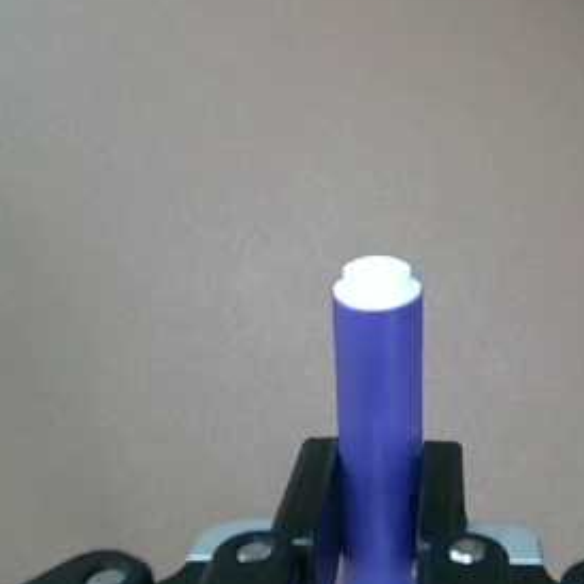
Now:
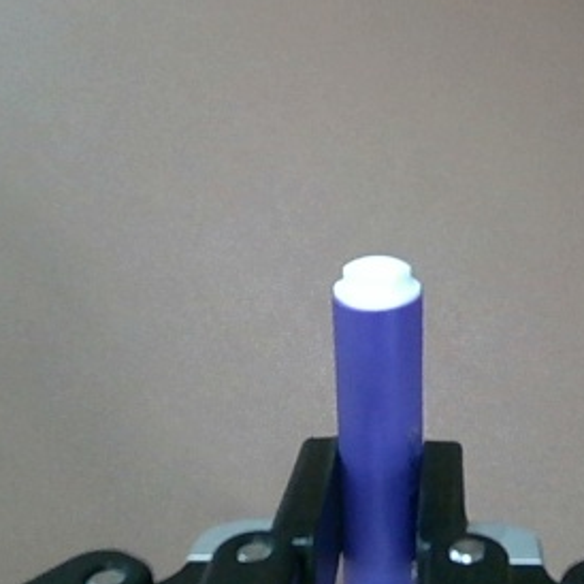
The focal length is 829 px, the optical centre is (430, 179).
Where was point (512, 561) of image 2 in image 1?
on the gripper
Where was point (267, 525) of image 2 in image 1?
on the gripper
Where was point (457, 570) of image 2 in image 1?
on the gripper
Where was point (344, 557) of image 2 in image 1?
on the gripper
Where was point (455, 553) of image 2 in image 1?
on the gripper
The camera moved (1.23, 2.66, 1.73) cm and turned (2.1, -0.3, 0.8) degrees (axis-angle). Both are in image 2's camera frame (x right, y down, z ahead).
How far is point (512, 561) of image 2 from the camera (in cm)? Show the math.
In image 1: it moves with the camera, so can't triangulate
Depth: about 12.2 cm
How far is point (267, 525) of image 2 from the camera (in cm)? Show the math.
In image 1: it moves with the camera, so can't triangulate
Depth: about 12.9 cm
